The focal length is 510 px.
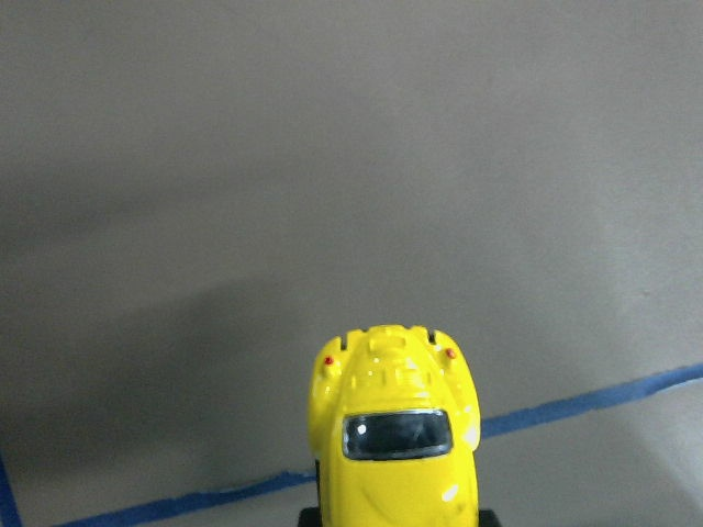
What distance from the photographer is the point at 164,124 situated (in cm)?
24.4

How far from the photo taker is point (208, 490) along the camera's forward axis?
0.249 metres

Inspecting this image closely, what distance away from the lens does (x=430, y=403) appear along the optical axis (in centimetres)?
12.9

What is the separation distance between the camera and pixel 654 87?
241 millimetres

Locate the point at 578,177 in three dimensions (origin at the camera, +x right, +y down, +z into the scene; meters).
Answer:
(0.108, -0.040, 0.243)

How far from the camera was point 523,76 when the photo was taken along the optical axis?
242 mm

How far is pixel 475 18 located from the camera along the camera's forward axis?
24.1cm

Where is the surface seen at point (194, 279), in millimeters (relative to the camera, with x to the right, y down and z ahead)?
(-77, 9, 247)

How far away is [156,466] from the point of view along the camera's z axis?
250mm

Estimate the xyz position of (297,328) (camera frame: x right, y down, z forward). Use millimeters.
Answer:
(-27, 33, 247)

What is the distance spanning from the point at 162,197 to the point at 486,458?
202 millimetres

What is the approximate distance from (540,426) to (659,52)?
7.41 inches

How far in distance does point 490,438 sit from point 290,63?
20.5cm

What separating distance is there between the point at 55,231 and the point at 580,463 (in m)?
0.279

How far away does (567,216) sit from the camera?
24.4cm

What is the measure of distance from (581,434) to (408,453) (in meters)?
0.162

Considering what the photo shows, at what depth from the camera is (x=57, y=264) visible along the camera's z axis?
0.810 feet

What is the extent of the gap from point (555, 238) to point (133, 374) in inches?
8.47
